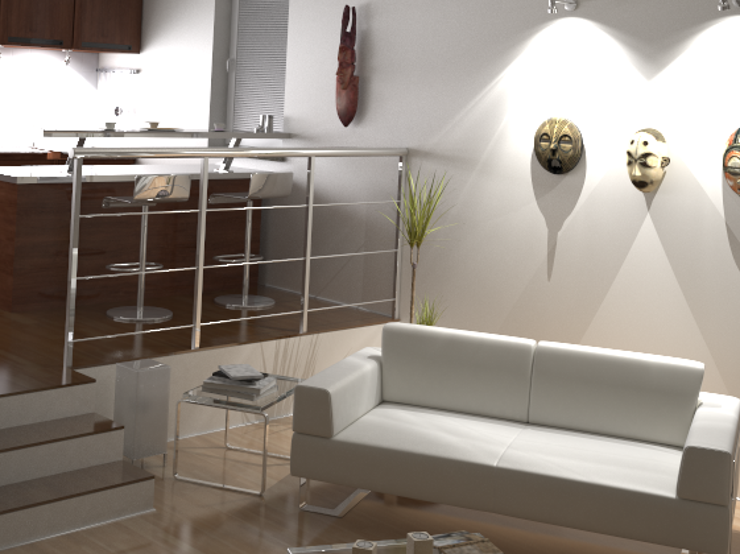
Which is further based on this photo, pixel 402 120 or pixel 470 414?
pixel 402 120

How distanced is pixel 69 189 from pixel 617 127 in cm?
323

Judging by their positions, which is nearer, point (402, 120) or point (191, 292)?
point (402, 120)

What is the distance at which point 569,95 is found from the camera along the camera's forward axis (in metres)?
6.20

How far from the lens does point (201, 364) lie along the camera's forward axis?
6.19 metres

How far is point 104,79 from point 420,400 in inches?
197

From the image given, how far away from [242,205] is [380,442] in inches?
126

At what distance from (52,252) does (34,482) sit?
220 cm

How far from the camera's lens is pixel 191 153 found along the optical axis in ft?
19.4

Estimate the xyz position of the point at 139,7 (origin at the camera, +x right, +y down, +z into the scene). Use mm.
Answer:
(-1840, -2126, 8943)

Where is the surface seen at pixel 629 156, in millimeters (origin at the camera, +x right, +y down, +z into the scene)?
(1307, -607, 5841)

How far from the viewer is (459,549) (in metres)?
4.16

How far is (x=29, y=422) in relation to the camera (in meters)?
5.24

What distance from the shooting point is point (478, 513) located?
5.38 metres

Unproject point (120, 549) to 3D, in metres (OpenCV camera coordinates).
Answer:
(-0.98, 1.05, 4.75)

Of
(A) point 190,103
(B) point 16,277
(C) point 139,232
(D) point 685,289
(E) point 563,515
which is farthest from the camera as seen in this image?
(A) point 190,103

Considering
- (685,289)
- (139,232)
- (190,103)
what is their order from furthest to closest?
(190,103)
(139,232)
(685,289)

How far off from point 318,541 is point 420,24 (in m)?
3.28

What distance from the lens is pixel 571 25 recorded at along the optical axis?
6.14 metres

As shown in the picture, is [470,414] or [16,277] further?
[16,277]

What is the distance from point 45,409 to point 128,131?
218 cm

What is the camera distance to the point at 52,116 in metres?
9.27

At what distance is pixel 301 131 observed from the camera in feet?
25.4
